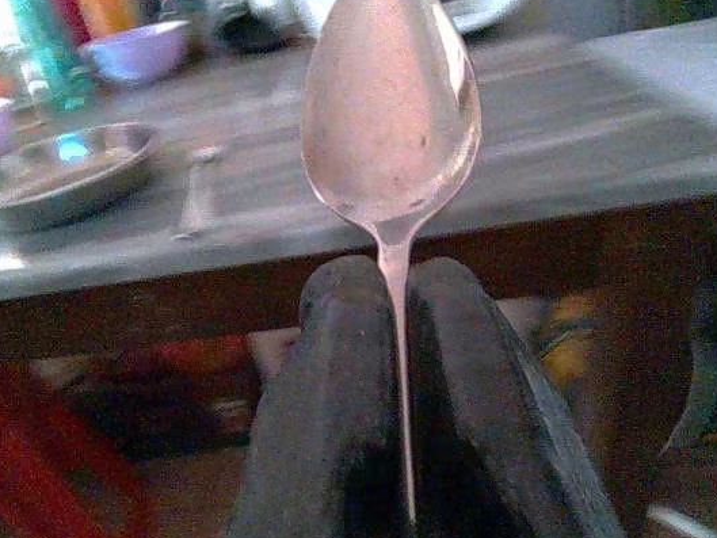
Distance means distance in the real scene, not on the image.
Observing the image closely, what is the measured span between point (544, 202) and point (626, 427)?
0.218 metres

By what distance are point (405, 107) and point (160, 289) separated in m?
0.257

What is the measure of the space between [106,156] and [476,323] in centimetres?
45.6

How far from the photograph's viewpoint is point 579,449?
6.3 centimetres

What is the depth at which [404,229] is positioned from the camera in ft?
0.367

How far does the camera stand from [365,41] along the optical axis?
0.390 ft

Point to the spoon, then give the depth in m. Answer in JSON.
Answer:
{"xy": [388, 102], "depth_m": 0.116}

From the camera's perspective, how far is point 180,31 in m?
0.741

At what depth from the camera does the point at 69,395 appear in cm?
97.9

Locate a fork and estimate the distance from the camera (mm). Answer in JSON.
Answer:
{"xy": [191, 198], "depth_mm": 383}

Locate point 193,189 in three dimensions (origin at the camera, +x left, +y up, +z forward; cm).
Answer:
(12.1, 5.9, 39.6)

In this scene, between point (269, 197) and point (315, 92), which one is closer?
point (315, 92)

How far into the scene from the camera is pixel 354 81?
0.119 meters

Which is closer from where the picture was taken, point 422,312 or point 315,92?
point 422,312

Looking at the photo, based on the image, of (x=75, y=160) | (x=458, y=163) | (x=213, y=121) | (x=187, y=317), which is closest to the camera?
(x=458, y=163)

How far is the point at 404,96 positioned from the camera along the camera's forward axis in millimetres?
115

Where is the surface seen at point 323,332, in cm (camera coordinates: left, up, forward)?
(0.5, -0.8, 7.2)

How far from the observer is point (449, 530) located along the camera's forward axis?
0.066 metres

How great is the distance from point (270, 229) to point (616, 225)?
19.2 centimetres
